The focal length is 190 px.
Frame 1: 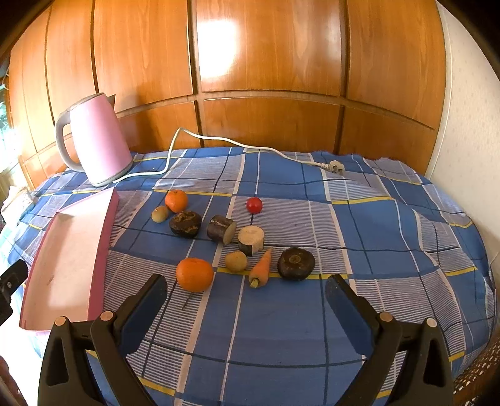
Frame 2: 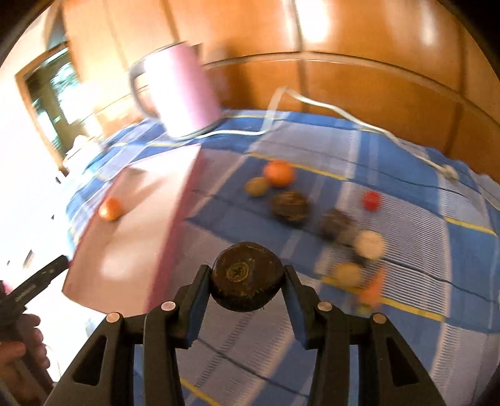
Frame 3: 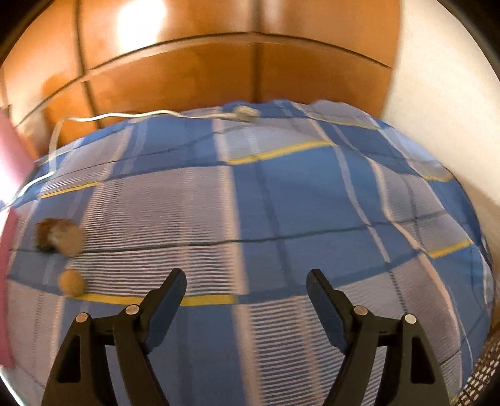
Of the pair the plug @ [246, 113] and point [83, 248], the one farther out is the plug @ [246, 113].
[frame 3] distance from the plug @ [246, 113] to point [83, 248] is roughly 29 cm
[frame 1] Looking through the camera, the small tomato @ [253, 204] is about 30 cm away.
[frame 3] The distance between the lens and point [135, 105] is 33 cm.
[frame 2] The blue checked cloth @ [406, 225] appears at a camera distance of 19 cm.
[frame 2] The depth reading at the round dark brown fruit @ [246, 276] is 10 cm.
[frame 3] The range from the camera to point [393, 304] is 11 cm.
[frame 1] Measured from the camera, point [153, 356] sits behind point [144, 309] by 6 cm.
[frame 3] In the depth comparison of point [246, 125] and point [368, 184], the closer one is point [368, 184].
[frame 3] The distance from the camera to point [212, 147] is 23 cm.
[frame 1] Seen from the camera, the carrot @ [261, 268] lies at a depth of 21 cm.
